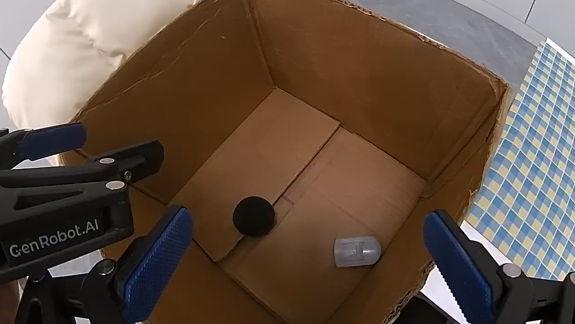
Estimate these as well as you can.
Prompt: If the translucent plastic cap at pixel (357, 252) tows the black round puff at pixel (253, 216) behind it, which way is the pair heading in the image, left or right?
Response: right

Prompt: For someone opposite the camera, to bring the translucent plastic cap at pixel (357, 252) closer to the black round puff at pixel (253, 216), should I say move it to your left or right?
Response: right

